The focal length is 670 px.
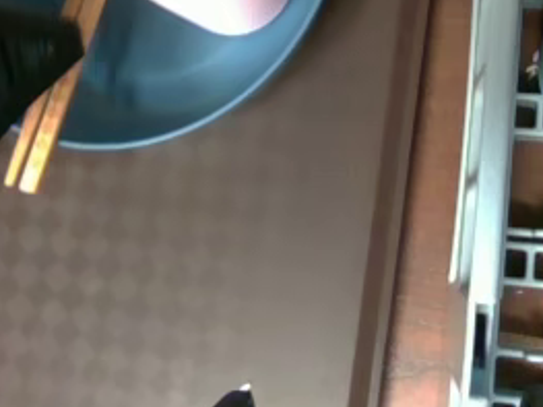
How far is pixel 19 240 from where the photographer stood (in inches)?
14.11

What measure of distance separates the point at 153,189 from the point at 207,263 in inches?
1.81

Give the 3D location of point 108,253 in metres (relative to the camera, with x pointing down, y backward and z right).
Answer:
(0.024, -0.346, -0.078)

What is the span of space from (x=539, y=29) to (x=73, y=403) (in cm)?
28.6

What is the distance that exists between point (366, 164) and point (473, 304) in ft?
0.400

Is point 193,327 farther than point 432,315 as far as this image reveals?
Yes

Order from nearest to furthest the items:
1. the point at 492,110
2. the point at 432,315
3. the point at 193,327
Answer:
the point at 492,110
the point at 432,315
the point at 193,327

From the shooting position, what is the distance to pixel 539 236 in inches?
10.89

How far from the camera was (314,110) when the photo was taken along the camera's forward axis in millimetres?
324

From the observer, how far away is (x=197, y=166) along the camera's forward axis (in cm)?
33.7

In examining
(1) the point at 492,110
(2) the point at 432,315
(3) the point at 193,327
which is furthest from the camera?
(3) the point at 193,327

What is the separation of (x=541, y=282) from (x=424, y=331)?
5.9cm

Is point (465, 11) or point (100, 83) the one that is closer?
point (465, 11)

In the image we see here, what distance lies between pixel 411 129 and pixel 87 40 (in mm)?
146

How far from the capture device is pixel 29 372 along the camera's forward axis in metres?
0.352

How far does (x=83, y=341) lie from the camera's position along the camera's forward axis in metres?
0.345

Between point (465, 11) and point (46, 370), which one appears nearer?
point (465, 11)

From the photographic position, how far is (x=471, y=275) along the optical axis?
208 millimetres

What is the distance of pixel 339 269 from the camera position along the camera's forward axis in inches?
12.40

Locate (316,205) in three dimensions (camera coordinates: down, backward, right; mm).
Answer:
(1, -320, 23)

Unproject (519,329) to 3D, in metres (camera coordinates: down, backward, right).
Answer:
(0.057, -0.291, 0.113)

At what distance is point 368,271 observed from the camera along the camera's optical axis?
1.019 feet

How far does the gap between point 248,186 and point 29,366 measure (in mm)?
141
